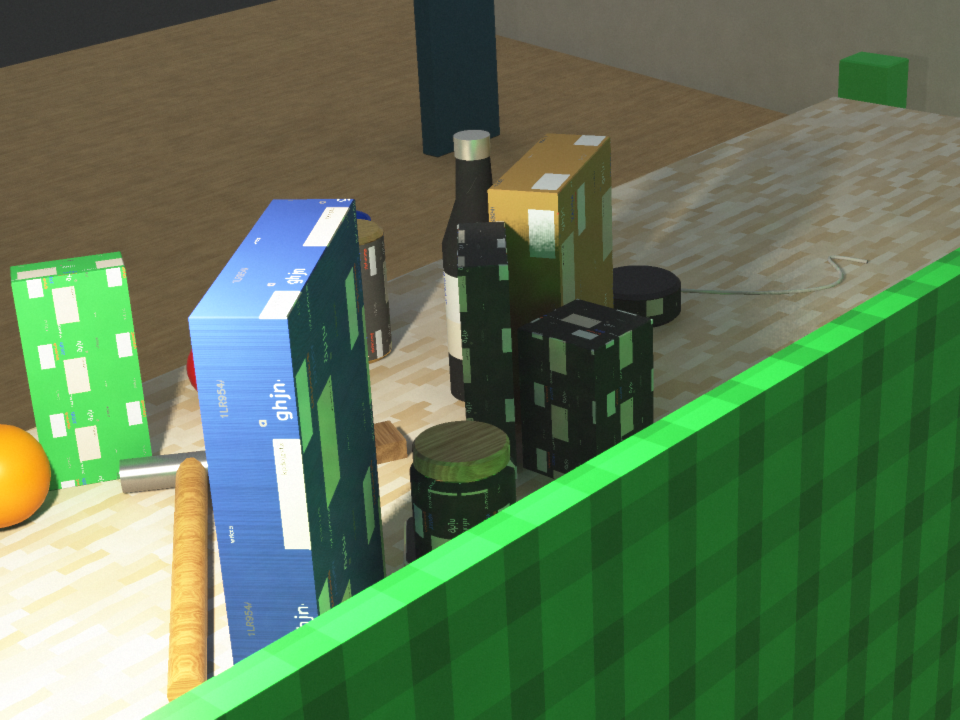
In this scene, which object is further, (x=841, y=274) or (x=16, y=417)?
(x=16, y=417)

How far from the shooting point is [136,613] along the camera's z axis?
1.155 meters

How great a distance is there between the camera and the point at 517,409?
1.390 metres

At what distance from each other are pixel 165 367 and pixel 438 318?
2.014 meters

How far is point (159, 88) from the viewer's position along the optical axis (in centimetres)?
570.4

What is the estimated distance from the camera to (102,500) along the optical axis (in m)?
1.309

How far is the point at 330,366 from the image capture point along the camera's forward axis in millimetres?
974

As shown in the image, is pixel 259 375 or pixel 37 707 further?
pixel 37 707

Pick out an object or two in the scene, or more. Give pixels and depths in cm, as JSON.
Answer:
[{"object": "box", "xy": [486, 326], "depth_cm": 125.3}]

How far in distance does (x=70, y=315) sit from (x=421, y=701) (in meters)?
0.714

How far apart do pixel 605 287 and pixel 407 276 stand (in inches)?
12.59

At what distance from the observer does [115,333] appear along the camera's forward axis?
50.85 inches

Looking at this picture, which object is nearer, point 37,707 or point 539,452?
point 37,707

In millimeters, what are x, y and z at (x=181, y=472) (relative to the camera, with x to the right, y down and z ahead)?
(-232, 87, 1294)

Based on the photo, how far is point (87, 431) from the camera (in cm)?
131.6

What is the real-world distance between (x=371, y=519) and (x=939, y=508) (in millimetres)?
366

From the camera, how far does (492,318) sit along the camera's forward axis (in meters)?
1.251

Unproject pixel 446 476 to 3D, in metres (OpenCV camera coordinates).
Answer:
(-0.022, 0.075, 1.073)
